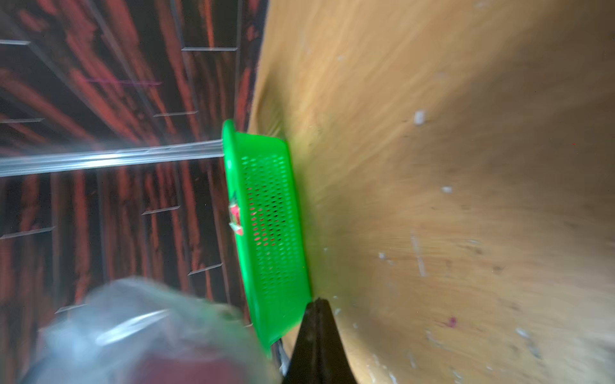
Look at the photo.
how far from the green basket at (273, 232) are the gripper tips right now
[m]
0.254 meters

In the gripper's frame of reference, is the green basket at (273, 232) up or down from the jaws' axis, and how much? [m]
down by 0.121 meters

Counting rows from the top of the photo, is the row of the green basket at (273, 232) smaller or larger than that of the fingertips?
smaller

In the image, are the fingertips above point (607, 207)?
no

